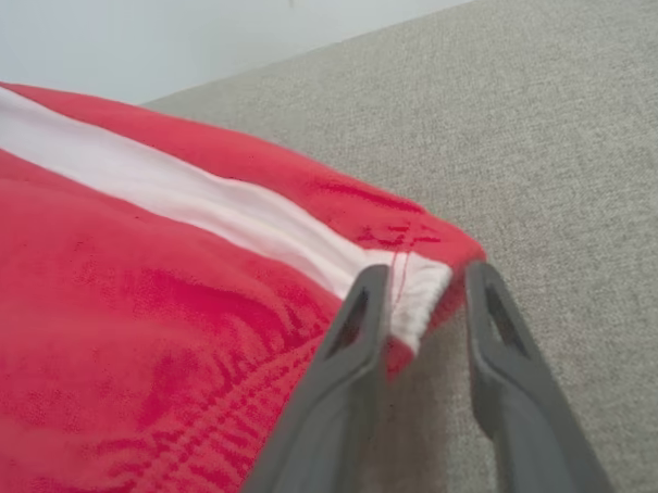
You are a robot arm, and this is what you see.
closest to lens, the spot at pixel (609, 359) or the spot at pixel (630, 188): the spot at pixel (609, 359)
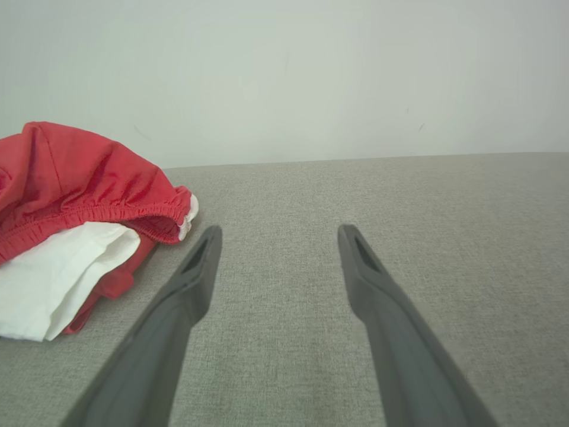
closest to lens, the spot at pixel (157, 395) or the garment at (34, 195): the spot at pixel (157, 395)
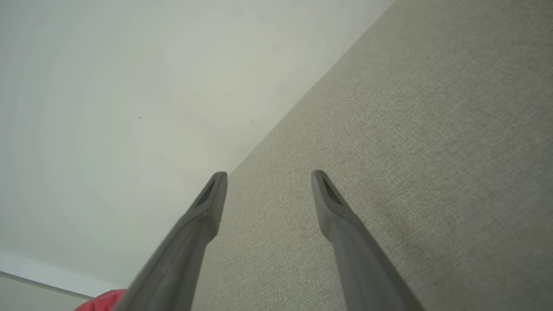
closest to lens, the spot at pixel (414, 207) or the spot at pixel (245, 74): the spot at pixel (414, 207)
